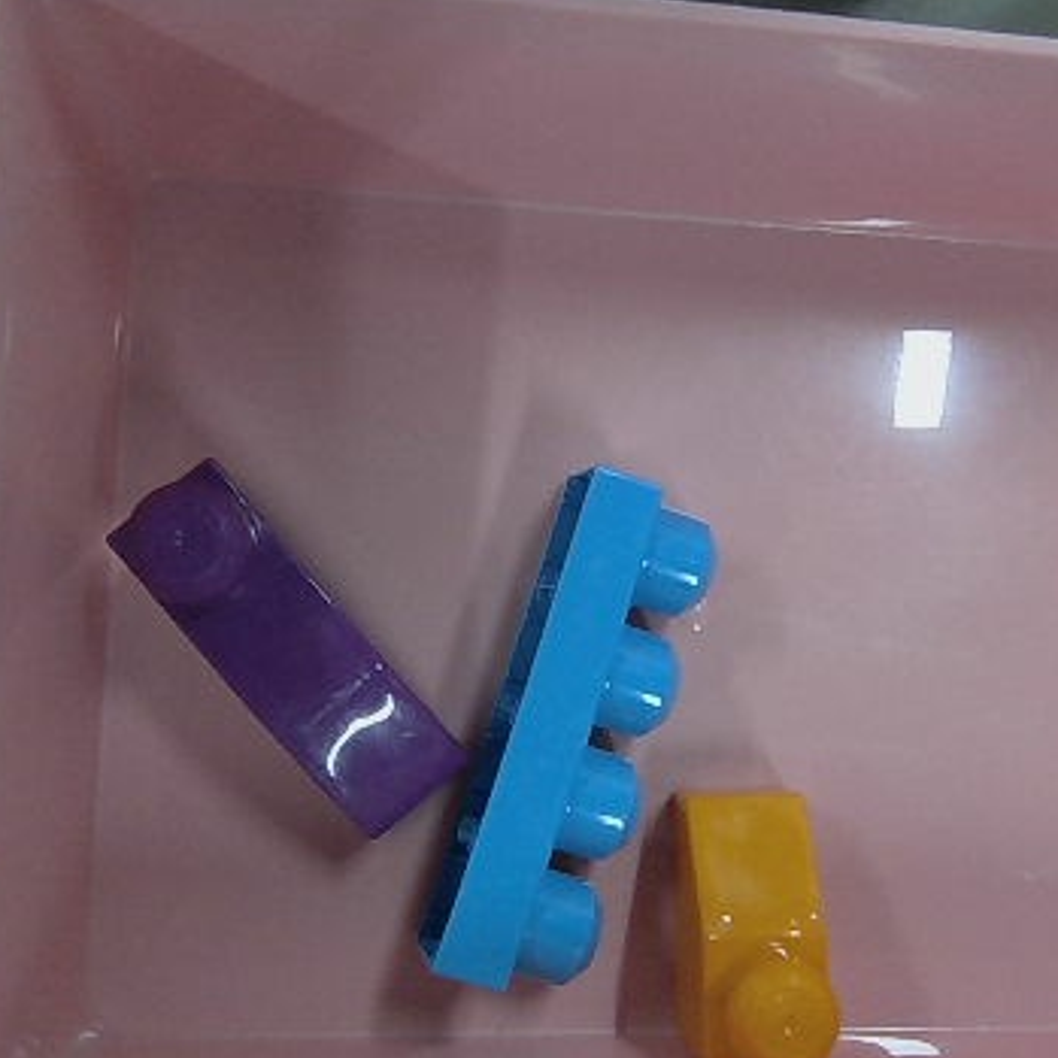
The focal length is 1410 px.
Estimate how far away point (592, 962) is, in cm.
35.2
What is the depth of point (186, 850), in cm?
35.8
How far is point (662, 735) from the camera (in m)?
0.379
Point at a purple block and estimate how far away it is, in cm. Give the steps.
Location: (207, 556)
Endpoints: (152, 491), (418, 801)
Size in the image = sqrt((418 - 152)^2 + (801 - 491)^2) = 408 px
True size ≈ 9.8 cm
Distance = focal length * true size / size in the image = 1410 * 9.8 / 408 = 33.9 cm
